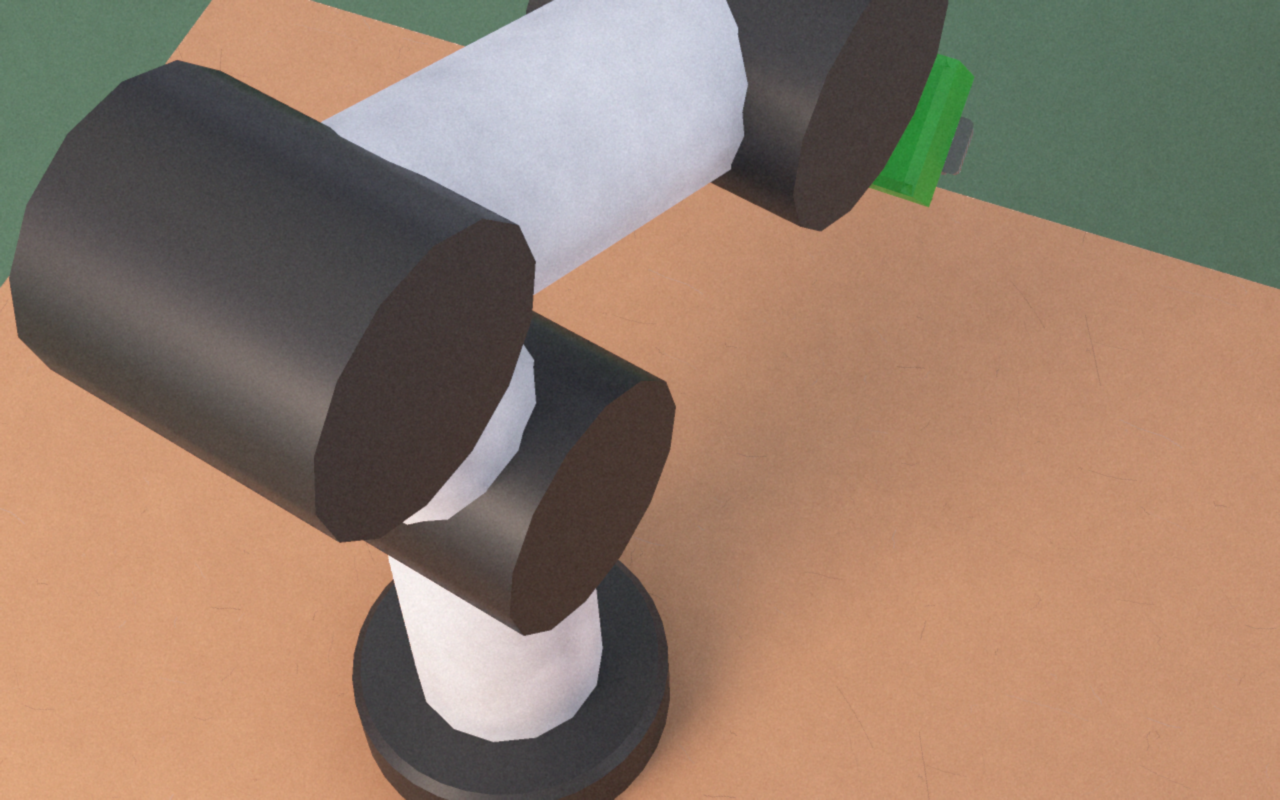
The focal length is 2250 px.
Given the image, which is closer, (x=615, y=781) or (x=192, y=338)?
(x=192, y=338)

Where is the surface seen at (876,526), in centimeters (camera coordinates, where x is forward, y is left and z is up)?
(99.3, -10.5, -5.6)

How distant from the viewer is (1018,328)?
1.051m

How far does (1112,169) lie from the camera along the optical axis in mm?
1914

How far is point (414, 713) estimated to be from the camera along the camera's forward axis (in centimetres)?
91.0

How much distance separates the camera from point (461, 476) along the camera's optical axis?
71.0cm

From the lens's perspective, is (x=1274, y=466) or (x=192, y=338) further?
(x=1274, y=466)

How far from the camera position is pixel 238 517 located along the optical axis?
3.307 ft

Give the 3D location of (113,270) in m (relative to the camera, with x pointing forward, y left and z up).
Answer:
(0.597, 0.140, 0.034)

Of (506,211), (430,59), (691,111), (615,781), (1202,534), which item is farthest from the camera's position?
(430,59)

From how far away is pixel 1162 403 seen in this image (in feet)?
3.360

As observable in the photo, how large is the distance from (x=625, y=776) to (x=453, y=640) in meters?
0.116

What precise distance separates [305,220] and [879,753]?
0.436 meters

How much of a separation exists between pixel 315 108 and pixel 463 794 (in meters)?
0.410

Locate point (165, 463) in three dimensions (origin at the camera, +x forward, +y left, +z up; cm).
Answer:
(102.6, 21.7, -2.9)

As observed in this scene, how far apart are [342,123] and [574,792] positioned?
348mm

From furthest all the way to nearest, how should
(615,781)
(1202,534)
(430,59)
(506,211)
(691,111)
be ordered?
(430,59)
(1202,534)
(615,781)
(691,111)
(506,211)

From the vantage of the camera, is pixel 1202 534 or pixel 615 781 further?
pixel 1202 534

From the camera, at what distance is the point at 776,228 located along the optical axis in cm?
109.1

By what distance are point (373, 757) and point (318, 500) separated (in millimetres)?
363

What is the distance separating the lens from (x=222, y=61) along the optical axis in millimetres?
1168

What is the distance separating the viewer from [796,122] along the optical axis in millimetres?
708

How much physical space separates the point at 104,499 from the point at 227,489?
56 millimetres
